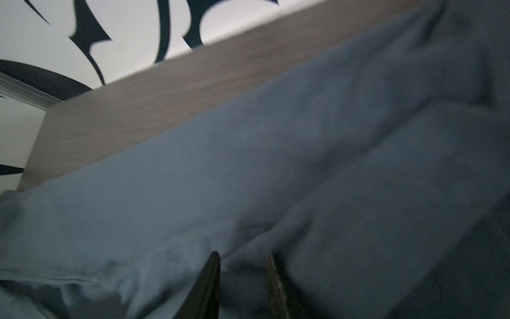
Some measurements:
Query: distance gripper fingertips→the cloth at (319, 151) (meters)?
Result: 0.07 meters
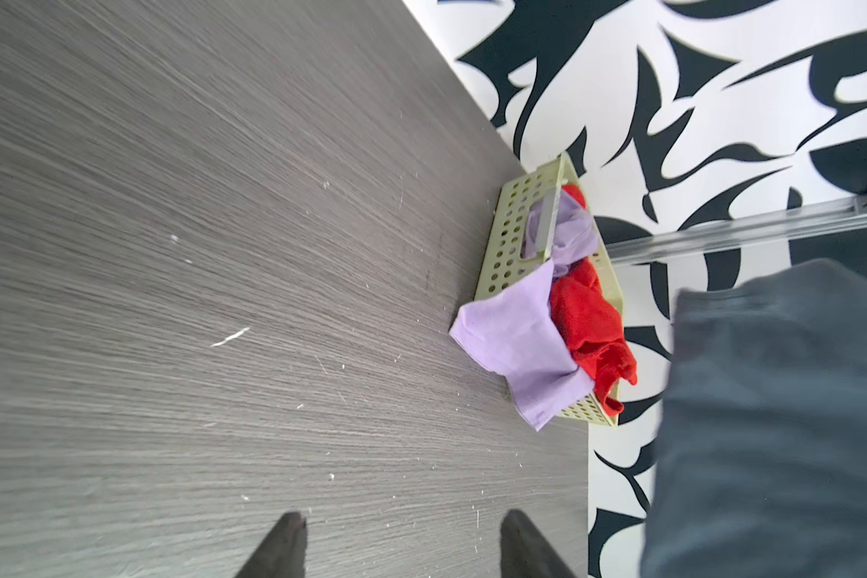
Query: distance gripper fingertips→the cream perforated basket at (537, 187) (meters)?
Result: 0.43 meters
